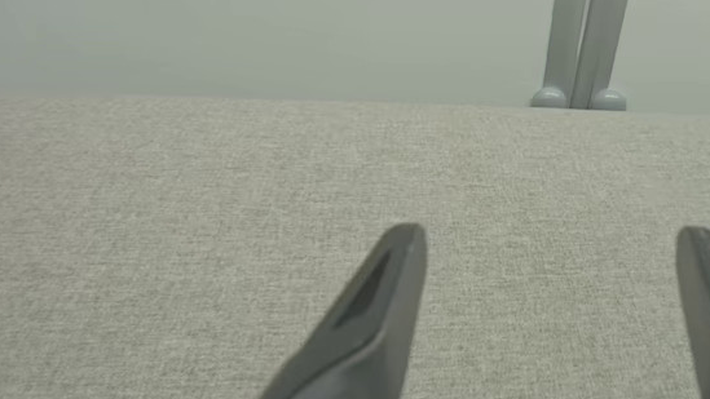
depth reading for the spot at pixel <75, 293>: 9.6 inches
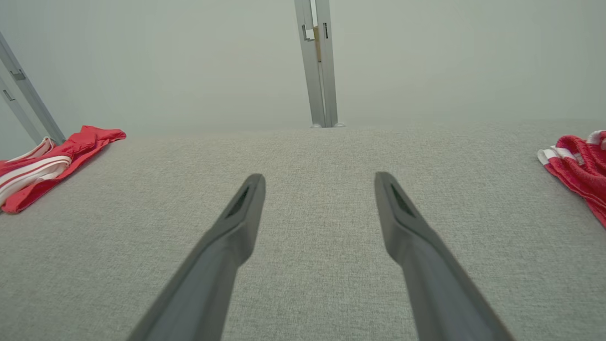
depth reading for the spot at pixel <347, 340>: 7.4 inches
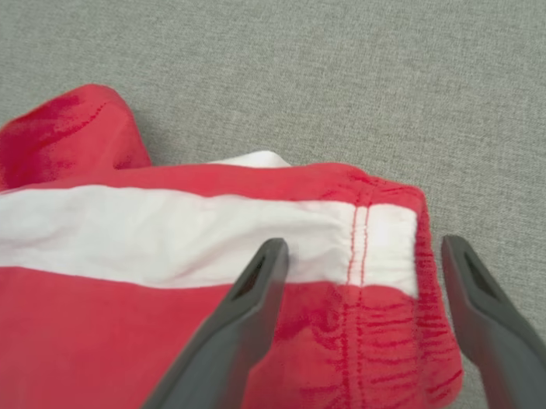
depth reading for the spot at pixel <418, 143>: 7.0 inches
